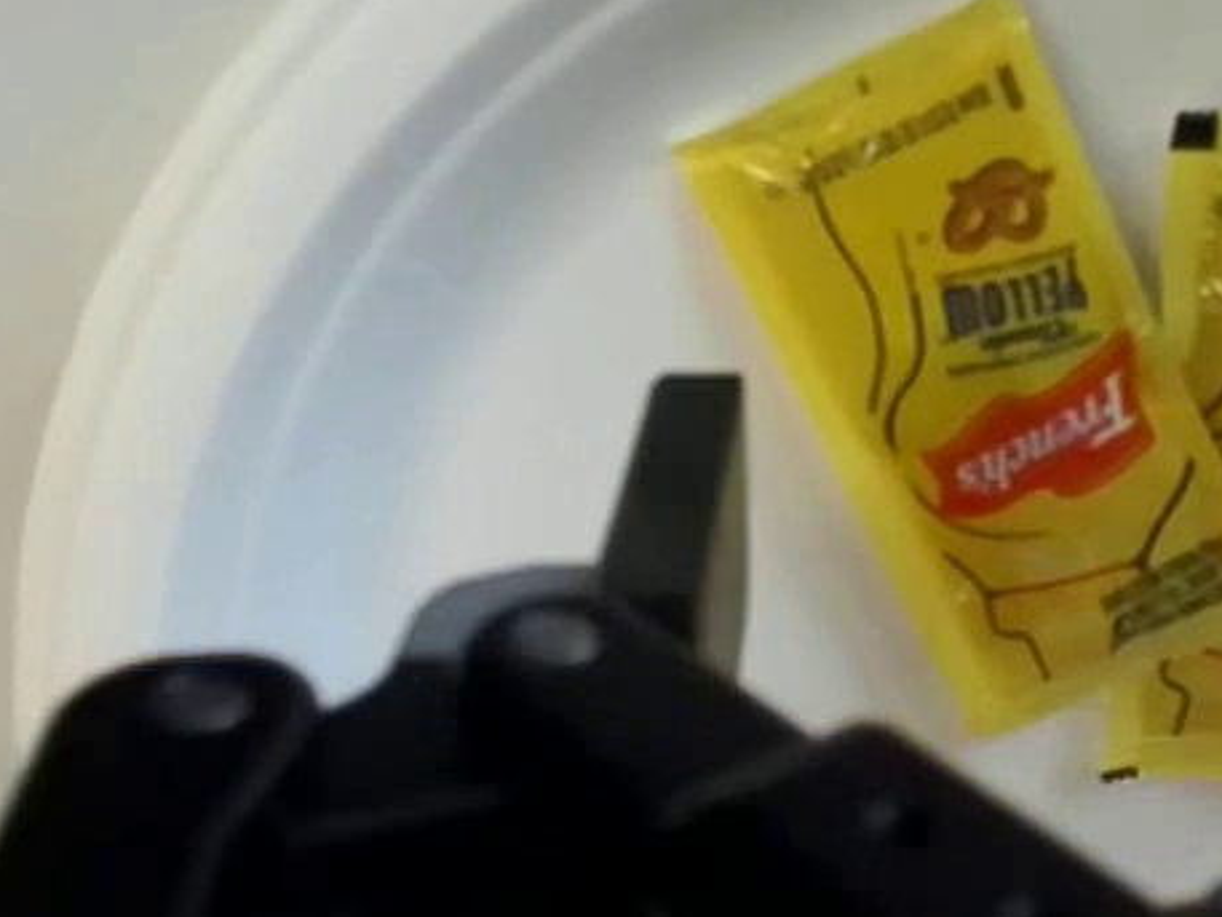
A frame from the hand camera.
I'm curious how wide the yellow sachet seen at (902,204) is. Reply in plain English. -> Around 0.036 metres, I'd say.
